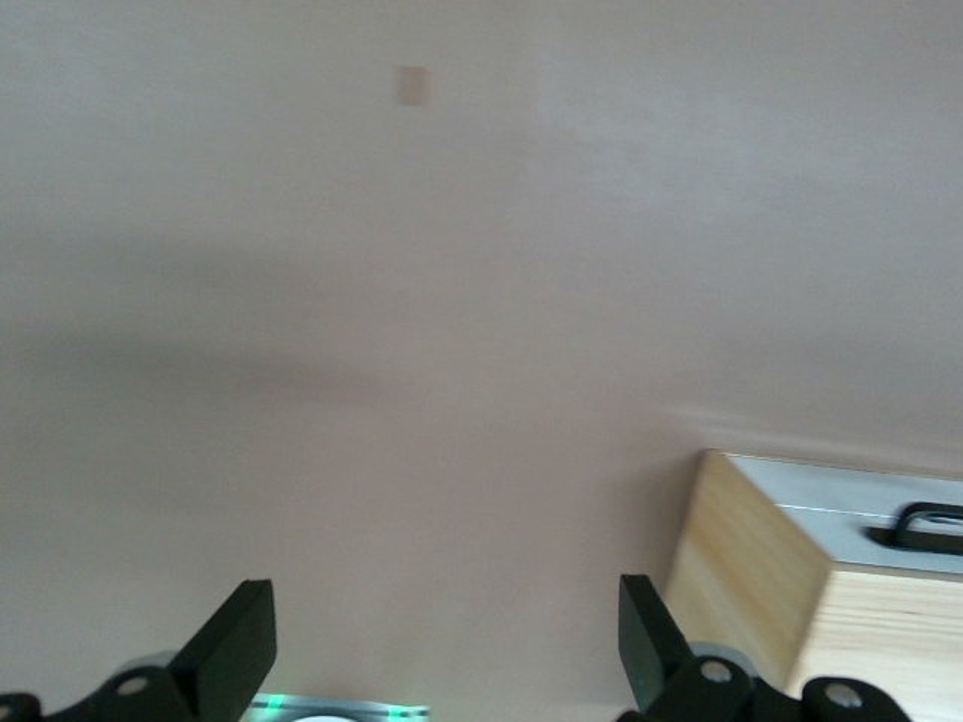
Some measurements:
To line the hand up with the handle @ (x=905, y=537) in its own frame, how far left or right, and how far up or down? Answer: Right: 33.0 cm, down: 9.2 cm
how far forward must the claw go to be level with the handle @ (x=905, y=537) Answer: Around 27.2 cm
